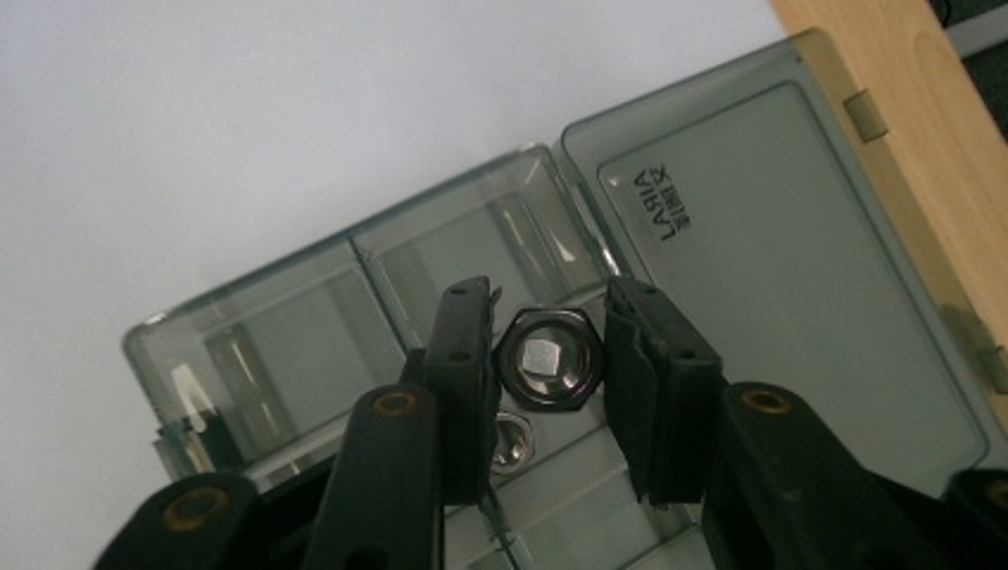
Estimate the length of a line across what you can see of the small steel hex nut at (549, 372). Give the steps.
Physical span ~ 1.7 cm
Edges: (549, 309), (549, 409)
Apparent span = 409 - 309 = 100 px
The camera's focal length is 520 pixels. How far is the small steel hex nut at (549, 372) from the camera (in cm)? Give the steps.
Distance from the camera = focal length * physical span / apparent span = 520 * 1.7 / 100 = 8.8 cm
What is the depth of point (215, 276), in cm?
17.7
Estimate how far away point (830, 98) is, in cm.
20.6
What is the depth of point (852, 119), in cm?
20.7
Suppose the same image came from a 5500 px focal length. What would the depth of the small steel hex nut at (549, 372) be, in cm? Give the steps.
Distance from the camera = focal length * physical span / apparent span = 5500 * 1.7 / 100 = 93.5 cm
